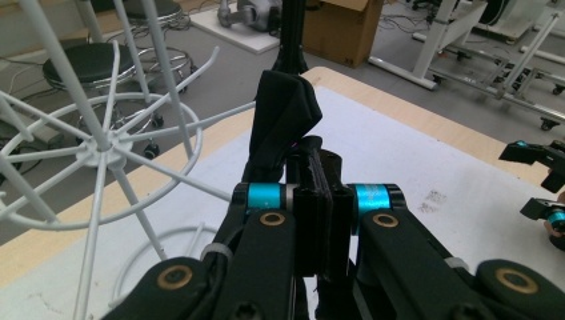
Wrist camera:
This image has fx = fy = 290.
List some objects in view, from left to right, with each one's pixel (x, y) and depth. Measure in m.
- black round stool: [92, 64]; 1.061 m
- cardboard box: [343, 32]; 1.937 m
- white metal desk frame: [443, 32]; 1.707 m
- white metal desk frame: [507, 91]; 1.725 m

